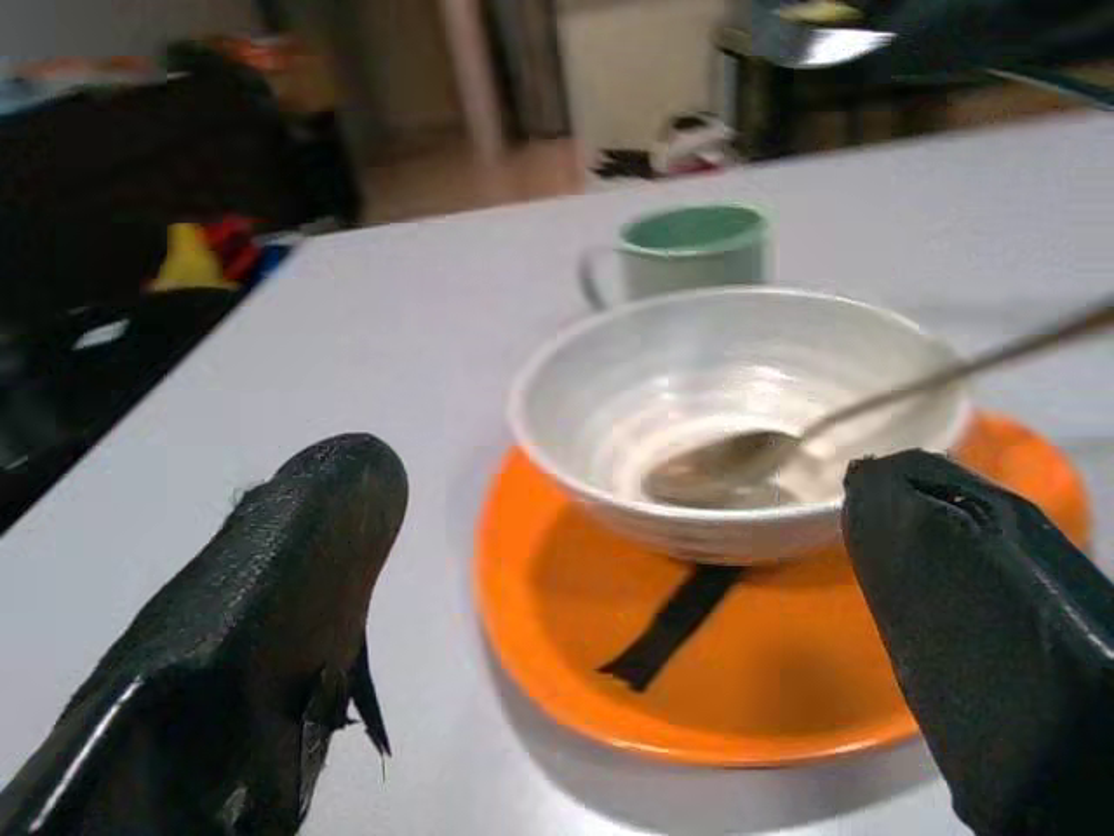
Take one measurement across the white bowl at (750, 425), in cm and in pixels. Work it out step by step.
Actual size ≈ 14.7 cm
Endpoints: (512, 425), (965, 425)
Size in pixels = 965 − 512 = 453 px
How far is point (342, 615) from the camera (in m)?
0.078
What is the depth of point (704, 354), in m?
0.328
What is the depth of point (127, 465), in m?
0.429
